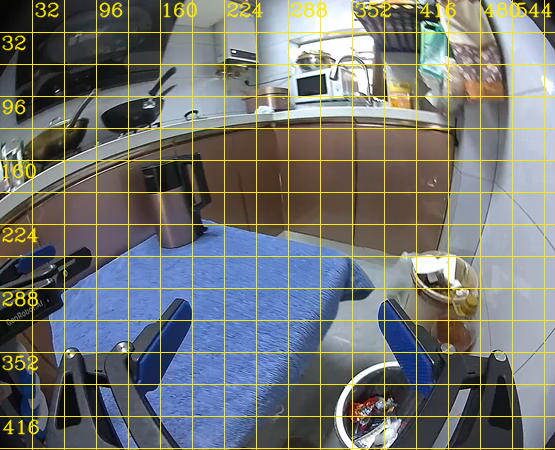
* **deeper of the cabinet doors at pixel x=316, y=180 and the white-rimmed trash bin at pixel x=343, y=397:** The cabinet doors
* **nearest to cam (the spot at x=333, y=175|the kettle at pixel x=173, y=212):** The kettle at pixel x=173, y=212
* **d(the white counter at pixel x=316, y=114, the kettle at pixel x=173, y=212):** 78.9 centimeters
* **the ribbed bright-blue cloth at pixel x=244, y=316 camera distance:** 33.0 centimeters
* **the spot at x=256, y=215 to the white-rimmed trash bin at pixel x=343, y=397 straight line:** 93.6 centimeters
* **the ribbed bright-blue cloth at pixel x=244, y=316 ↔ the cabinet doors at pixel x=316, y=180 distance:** 90.3 centimeters
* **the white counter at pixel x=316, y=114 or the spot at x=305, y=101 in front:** The white counter at pixel x=316, y=114
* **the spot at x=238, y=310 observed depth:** 34.2 centimeters
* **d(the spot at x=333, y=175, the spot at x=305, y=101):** 79.5 centimeters
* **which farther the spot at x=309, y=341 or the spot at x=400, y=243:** The spot at x=400, y=243
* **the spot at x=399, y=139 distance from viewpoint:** 78.2 centimeters
